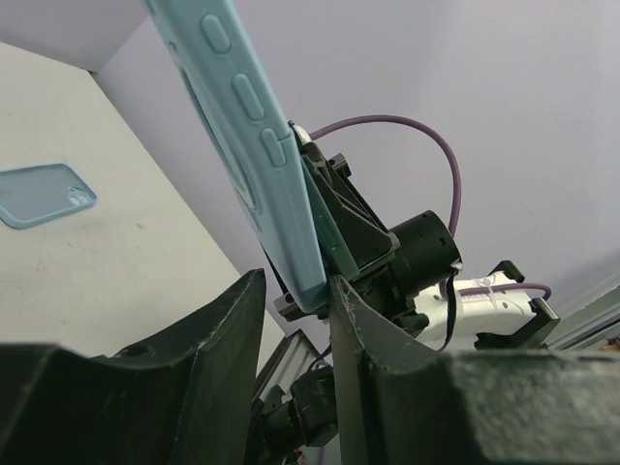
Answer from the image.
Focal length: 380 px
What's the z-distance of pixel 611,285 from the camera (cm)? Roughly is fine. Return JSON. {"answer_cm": 76}
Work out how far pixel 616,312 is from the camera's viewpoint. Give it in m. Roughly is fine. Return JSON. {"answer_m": 0.68}
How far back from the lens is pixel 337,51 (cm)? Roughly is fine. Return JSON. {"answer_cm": 76}
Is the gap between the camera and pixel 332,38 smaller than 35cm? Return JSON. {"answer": false}
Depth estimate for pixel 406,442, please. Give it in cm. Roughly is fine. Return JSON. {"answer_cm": 4}
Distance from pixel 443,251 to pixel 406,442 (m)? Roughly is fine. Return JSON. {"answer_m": 0.27}
